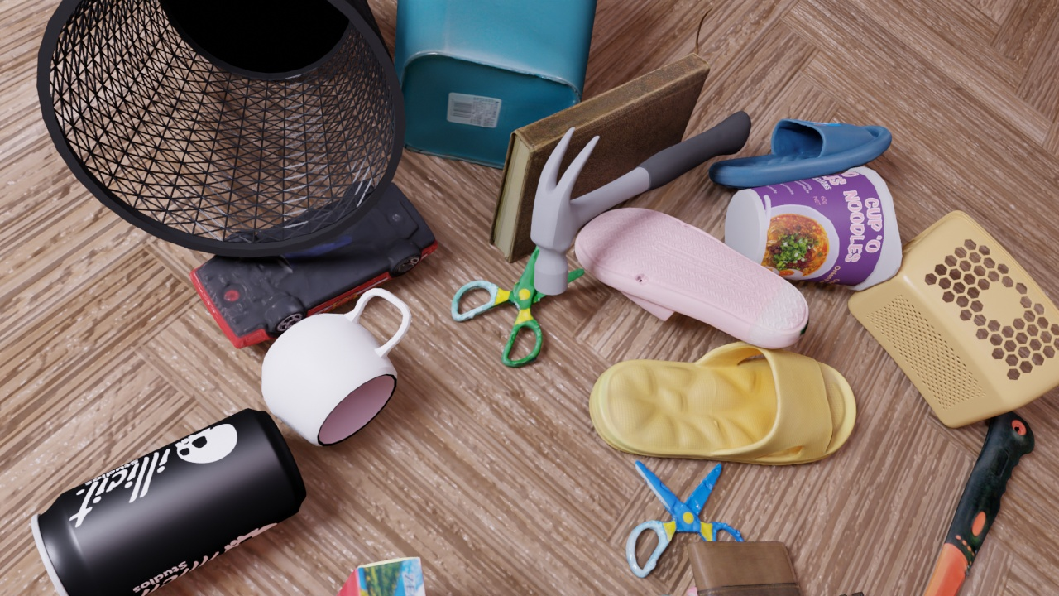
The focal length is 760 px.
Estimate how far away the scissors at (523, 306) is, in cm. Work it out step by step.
Opposite edges: (573, 269), (520, 367)
Actual size across the line of sight ~ 9.7 cm
Size in the image = sqrt((573 - 520)**2 + (367 - 269)**2) = 111 px
Depth = focal length * actual size / size in the image = 760 * 9.7 / 111 = 66.4 cm
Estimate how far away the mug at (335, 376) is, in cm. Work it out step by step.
Opposite edges: (282, 421), (402, 300)
Actual size across the line of sight ~ 12.4 cm
Size in the image = sqrt((402 - 282)**2 + (421 - 300)**2) = 170 px
Depth = focal length * actual size / size in the image = 760 * 12.4 / 170 = 55.4 cm
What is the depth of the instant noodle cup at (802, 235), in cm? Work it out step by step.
Opposite edges: (724, 230), (899, 231)
Actual size across the line of sight ~ 16.9 cm
Size in the image = sqrt((899 - 724)**2 + (231 - 230)**2) = 175 px
Depth = focal length * actual size / size in the image = 760 * 16.9 / 175 = 73.4 cm
